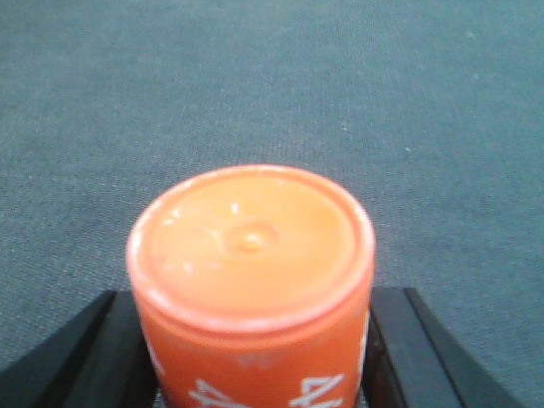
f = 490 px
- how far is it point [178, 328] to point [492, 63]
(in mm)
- I'd say 345 millimetres.
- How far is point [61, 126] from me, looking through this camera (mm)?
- About 251 millimetres.
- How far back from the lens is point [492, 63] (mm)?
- I'd say 349 millimetres.
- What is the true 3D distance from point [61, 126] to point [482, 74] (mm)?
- Approximately 268 millimetres.
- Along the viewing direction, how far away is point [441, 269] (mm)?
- Approximately 202 millimetres.
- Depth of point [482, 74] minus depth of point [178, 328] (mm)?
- Around 262 millimetres deeper.
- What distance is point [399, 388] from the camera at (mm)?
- 77 millimetres.
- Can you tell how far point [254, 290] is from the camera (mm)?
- Point [254, 290] sits about 75 millimetres away.
